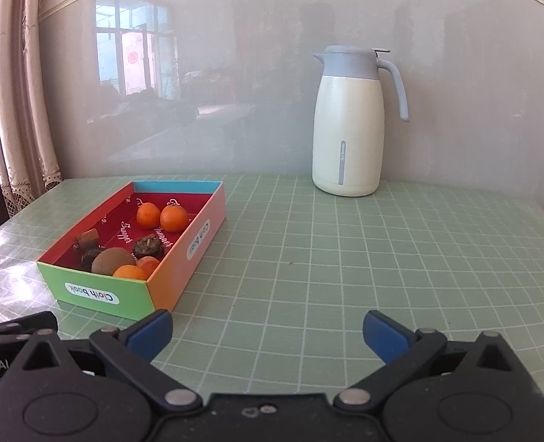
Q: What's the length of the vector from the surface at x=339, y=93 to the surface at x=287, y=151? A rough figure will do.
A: approximately 8 inches
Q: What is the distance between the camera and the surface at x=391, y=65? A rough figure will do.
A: approximately 16 inches
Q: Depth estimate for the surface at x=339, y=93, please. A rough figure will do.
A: approximately 17 inches
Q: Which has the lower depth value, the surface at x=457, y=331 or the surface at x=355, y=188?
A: the surface at x=457, y=331
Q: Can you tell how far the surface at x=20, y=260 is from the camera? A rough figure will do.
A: approximately 13 inches
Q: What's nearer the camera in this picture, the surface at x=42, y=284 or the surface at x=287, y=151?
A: the surface at x=42, y=284
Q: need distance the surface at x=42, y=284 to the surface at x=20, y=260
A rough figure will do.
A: approximately 4 inches
